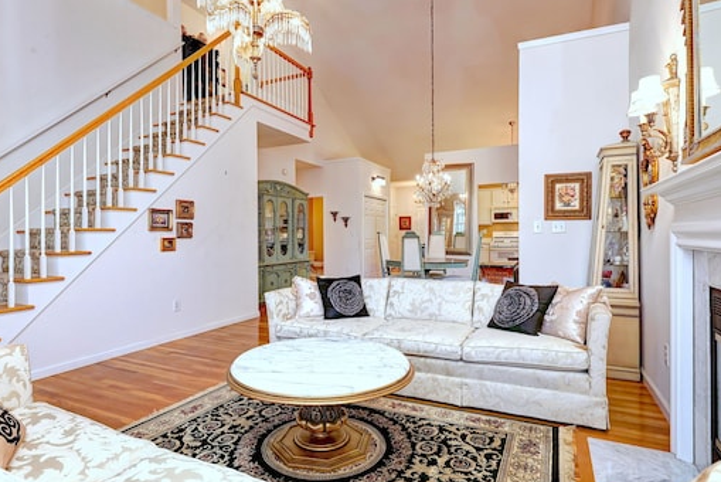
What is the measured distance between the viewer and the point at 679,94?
2.43 metres

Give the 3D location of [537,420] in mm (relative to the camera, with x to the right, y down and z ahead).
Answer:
(1071, 1088, 2584)

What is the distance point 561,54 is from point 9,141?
5.30 meters

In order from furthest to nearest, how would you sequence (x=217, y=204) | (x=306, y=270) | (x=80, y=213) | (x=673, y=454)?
(x=306, y=270), (x=217, y=204), (x=80, y=213), (x=673, y=454)

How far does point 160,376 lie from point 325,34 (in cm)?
643

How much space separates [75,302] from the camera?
3.43m

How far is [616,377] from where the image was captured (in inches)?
133

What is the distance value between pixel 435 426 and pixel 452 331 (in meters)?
0.74

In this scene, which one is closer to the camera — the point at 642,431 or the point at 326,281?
the point at 642,431

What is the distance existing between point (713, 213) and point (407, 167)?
8.43 m

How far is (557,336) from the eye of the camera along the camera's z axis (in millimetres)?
2770

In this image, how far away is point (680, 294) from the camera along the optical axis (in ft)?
7.06

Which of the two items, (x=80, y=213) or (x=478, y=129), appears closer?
(x=80, y=213)

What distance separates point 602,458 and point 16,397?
2.72 m

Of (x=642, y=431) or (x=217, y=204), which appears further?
(x=217, y=204)

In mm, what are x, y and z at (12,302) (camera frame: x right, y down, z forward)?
(-2633, 463, 3008)

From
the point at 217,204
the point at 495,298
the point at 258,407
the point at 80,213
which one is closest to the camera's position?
the point at 258,407

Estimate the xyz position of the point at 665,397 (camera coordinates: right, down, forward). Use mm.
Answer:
(1924, 990, 2726)

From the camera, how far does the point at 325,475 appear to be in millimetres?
1932

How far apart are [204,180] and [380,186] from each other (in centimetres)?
495

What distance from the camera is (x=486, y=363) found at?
2.68m

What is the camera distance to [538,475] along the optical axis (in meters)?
1.97

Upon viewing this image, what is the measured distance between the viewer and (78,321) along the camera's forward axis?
3444mm
